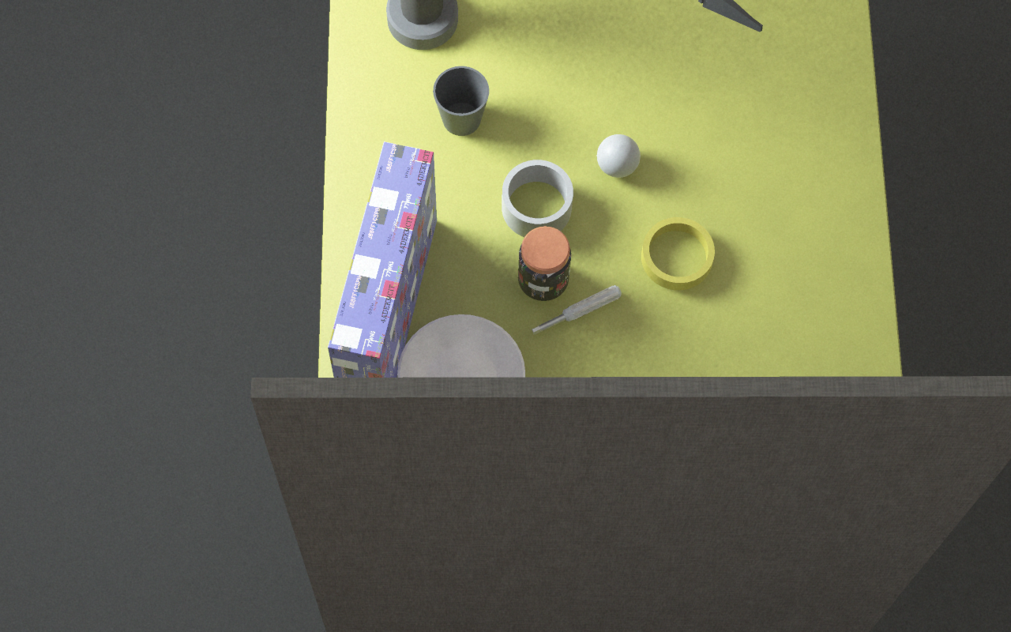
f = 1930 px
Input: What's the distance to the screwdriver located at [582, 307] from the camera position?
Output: Its depth is about 2.46m.
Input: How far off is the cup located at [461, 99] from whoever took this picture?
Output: Roughly 2.58m.
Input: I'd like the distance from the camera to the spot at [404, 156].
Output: About 2.34m from the camera.
